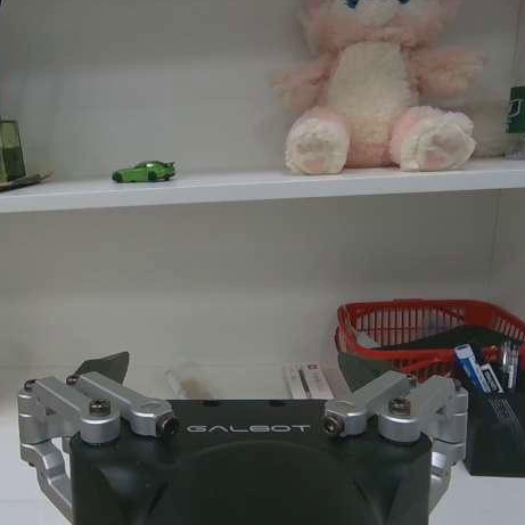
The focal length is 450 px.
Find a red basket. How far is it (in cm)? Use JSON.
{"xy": [439, 327], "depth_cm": 73.2}
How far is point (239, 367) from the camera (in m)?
0.786
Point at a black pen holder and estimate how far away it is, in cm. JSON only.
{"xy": [500, 421], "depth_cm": 49.4}
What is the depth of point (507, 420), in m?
0.493
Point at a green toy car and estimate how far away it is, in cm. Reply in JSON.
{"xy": [145, 171], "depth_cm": 54.3}
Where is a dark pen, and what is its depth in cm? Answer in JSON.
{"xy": [15, 183], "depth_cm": 57.0}
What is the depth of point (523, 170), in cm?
45.0
